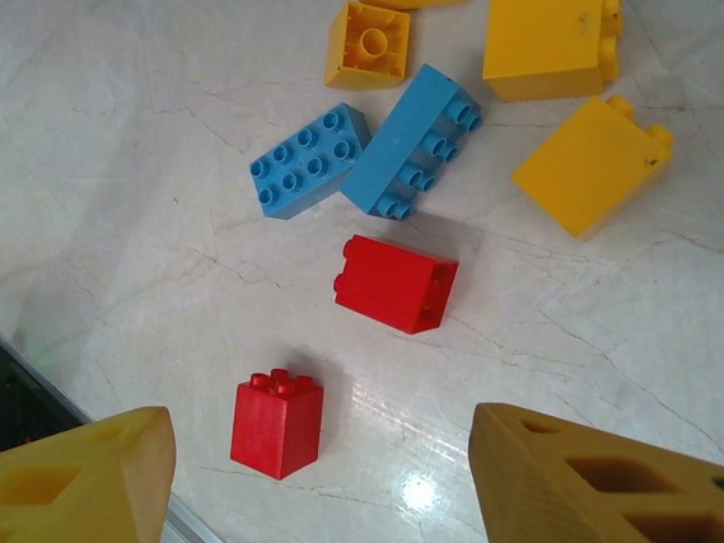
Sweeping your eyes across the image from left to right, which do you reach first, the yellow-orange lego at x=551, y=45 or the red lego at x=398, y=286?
the red lego
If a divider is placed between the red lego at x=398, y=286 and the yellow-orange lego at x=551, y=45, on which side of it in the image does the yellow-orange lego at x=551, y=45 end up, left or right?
right
